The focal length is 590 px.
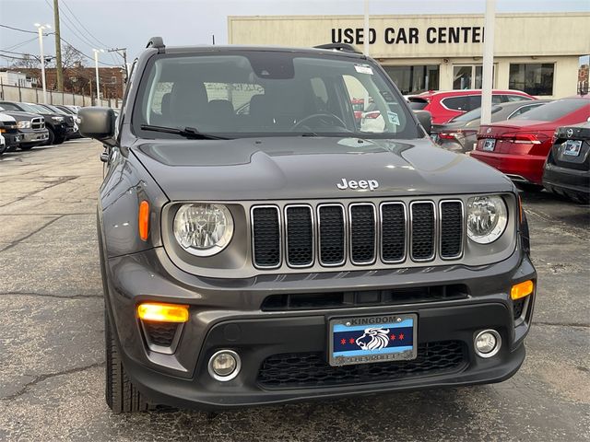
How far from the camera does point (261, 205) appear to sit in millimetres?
2205

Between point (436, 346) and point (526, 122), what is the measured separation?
6584 mm

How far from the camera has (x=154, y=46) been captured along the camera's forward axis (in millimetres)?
3844

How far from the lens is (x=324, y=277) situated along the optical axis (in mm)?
2207

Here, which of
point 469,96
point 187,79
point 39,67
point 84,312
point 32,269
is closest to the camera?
point 187,79

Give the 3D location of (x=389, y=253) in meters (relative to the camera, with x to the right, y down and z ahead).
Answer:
(0.37, 0.13, 2.33)

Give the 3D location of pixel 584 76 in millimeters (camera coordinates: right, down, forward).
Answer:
(13381, -6680, 27375)

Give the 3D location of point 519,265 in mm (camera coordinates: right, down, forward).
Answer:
(937, 187, 2467)

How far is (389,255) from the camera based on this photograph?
2.33 metres

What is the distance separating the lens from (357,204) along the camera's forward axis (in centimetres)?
228

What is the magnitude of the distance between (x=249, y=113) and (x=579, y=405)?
2334 mm

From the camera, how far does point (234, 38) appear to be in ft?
88.7

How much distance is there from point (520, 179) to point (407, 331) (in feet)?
20.8

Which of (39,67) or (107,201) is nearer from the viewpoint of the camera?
(107,201)

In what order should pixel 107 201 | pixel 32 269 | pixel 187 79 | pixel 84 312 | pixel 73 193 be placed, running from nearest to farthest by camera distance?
pixel 107 201 < pixel 187 79 < pixel 84 312 < pixel 32 269 < pixel 73 193

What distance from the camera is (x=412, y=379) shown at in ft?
7.65

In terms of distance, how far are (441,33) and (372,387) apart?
27336mm

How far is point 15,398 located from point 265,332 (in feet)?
5.37

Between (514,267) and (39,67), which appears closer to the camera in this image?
(514,267)

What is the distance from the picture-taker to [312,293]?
2158mm

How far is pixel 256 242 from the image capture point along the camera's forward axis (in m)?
2.20

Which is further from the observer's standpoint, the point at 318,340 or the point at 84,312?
the point at 84,312

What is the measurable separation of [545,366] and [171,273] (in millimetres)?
2341
